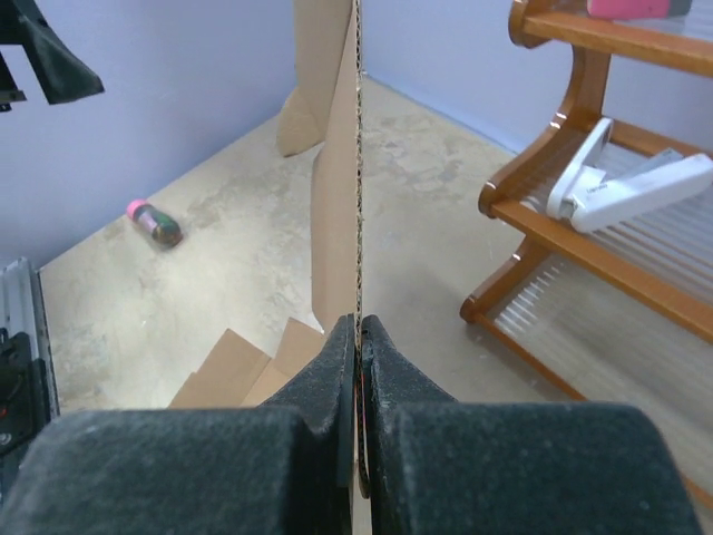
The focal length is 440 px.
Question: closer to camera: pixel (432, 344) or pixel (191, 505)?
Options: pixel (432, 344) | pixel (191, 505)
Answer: pixel (191, 505)

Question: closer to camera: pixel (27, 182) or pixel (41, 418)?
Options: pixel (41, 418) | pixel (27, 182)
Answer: pixel (41, 418)

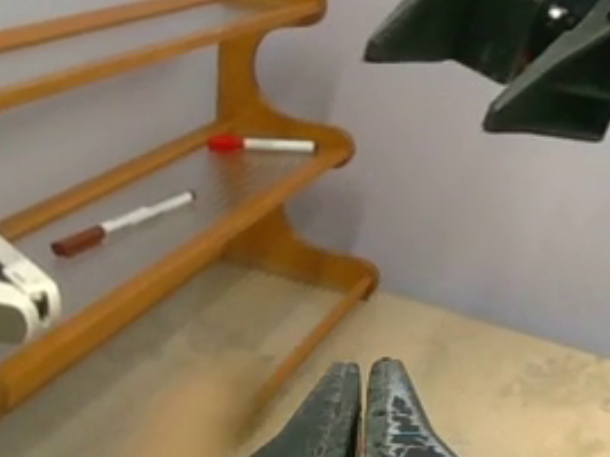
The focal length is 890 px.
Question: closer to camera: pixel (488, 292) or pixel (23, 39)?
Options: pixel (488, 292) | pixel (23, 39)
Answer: pixel (23, 39)

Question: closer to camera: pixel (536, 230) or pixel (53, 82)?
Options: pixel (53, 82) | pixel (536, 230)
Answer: pixel (53, 82)

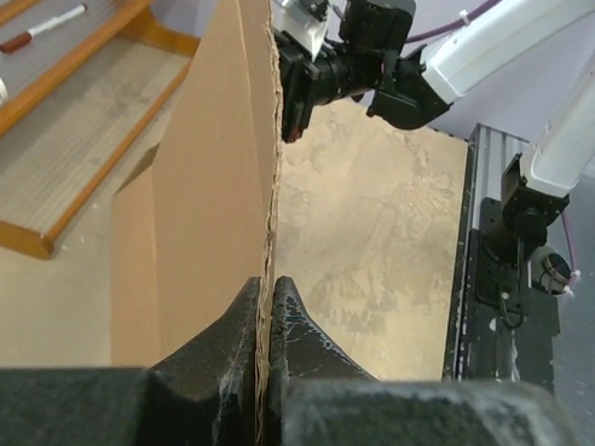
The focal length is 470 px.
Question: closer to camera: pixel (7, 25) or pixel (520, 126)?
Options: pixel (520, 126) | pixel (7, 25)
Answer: pixel (7, 25)

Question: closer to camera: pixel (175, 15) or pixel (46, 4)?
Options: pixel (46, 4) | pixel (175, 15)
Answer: pixel (46, 4)

